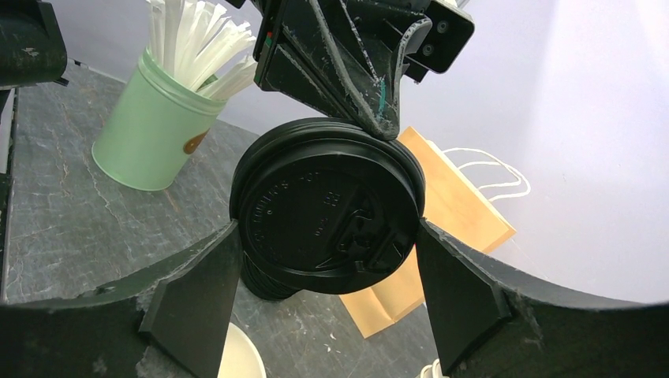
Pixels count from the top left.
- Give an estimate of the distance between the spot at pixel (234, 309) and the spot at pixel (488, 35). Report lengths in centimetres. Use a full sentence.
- A string stretched from the spot at pixel (234, 309) to the spot at pixel (488, 35) would measure 82.8 centimetres.
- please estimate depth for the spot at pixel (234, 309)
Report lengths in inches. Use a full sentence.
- Measured from the camera, the spot at pixel (234, 309) is 15.9 inches away.
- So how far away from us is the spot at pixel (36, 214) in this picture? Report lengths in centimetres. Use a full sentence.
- The distance between the lens and the spot at pixel (36, 214) is 32.5 centimetres.
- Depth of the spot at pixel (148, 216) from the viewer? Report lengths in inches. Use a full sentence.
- From the lens, the spot at pixel (148, 216) is about 16.3 inches away.
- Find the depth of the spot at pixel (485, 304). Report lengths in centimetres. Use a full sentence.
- In this image, the depth of the spot at pixel (485, 304) is roughly 8.2 centimetres.
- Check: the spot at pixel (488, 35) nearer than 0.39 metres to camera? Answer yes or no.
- no
